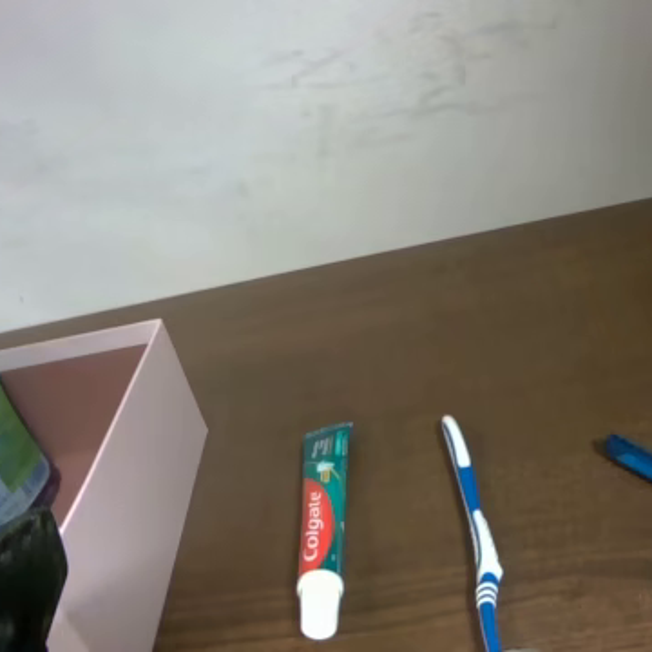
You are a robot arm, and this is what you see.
Q1. Trimming the picture from its left side, which would disappear sooner: the slim blue-and-white toothbrush at (460,455) or the teal-and-red toothpaste tube at (326,442)?
A. the teal-and-red toothpaste tube
B. the slim blue-and-white toothbrush
A1. A. the teal-and-red toothpaste tube

Q2. Spin the picture half a turn in its own plane. Which side of the teal-and-red toothpaste tube at (326,442) is the slim blue-and-white toothbrush at (460,455) on then, left or right?
A. right
B. left
A2. B. left

